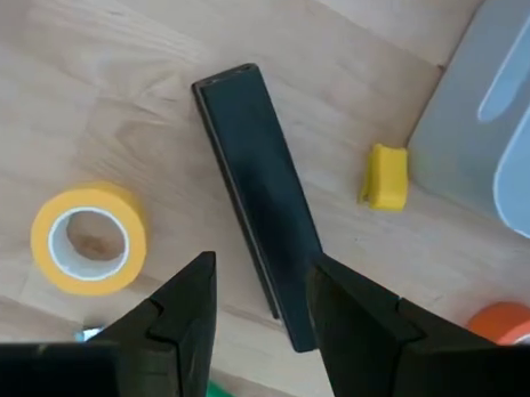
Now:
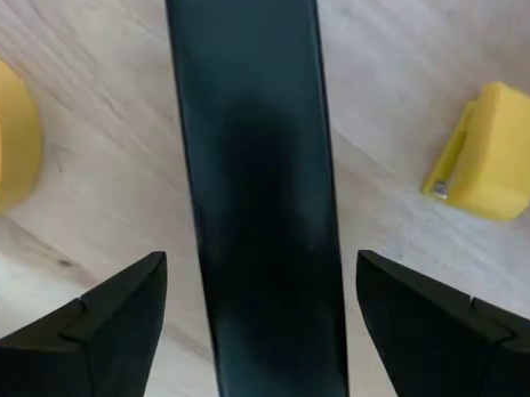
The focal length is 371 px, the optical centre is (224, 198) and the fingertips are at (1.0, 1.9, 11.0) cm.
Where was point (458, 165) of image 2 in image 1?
[371, 187]
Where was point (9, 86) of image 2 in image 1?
[135, 200]
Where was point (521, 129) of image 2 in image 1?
[394, 165]
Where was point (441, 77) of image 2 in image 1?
[353, 142]
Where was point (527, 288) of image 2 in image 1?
[425, 240]
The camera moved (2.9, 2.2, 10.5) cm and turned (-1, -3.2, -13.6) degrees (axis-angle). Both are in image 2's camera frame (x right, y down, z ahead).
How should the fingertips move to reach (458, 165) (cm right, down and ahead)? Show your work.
Same point in image 1: (371, 187)
Lens distortion: small
With the camera's turn undone = (371, 187) rotated by (1, 3.2, 13.6) degrees = (395, 218)
Shift in x = 395 - 458 = -63 px
Pixels from centre = 395 - 224 = 171 px
Depth = (focal length * move right - pixels from centre * move ahead) / shift = (371 * 2.9 - 171 * 10.5) / (-63) = (1075.9 - 1795.5) / (-63) = -719.6 / (-63) = 11.4 cm
Right of the camera = (x - centre x) * depth / focal length = (458 - 224) * 11.4 / 371 = 7.2 cm
Down from the camera = (y - centre y) * depth / focal length = (165 - 198) * 11.4 / 371 = -1.0 cm
From the fingertips = (right, down, depth) - fingertips = (7.2, -1.0, 11.4) - (1.0, 1.9, 11.0) = (6.2, -2.9, 0.4) cm
Between the fingers? no
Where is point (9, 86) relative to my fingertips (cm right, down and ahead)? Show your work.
Same point in image 1: (135, 200)
Lens distortion: small
With the camera's turn undone = (135, 200) rotated by (1, 3.2, 13.6) degrees = (159, 175)
Shift in x = 159 - 9 = 150 px
Pixels from centre = 159 - 224 = -65 px
Depth = (focal length * move right - pixels from centre * move ahead) / shift = (371 * 2.9 - (-65) * 10.5) / 150 = (1075.9 - (-682.5)) / 150 = 1758.4 / 150 = 11.7 cm
Right of the camera = (x - centre x) * depth / focal length = (9 - 224) * 11.7 / 371 = -6.8 cm
Down from the camera = (y - centre y) * depth / focal length = (86 - 198) * 11.7 / 371 = -3.5 cm
From the fingertips = (right, down, depth) - fingertips = (-6.8, -3.5, 11.7) - (1.0, 1.9, 11.0) = (-7.8, -5.4, 0.7) cm
Between the fingers? no
